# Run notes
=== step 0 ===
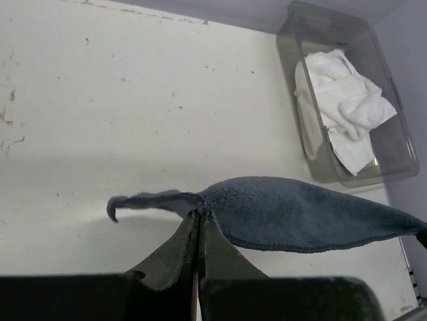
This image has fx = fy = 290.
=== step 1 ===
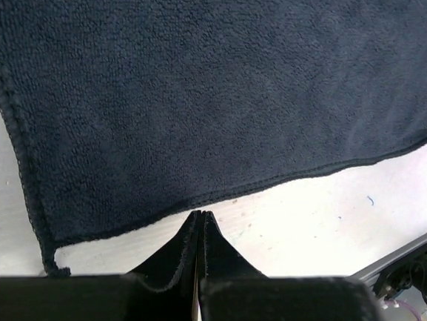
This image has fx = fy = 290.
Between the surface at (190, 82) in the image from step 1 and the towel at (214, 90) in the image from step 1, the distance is 0.013 meters.
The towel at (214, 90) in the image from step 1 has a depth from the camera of 0.138 meters.
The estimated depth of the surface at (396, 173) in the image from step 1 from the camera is 0.291 meters.
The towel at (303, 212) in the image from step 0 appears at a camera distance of 0.217 meters.
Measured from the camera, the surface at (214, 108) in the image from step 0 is 0.563 meters away.
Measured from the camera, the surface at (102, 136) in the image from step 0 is 0.453 meters away.
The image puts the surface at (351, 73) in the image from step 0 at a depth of 0.716 meters.
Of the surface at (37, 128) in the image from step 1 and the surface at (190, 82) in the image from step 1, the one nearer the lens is the surface at (37, 128) in the image from step 1.
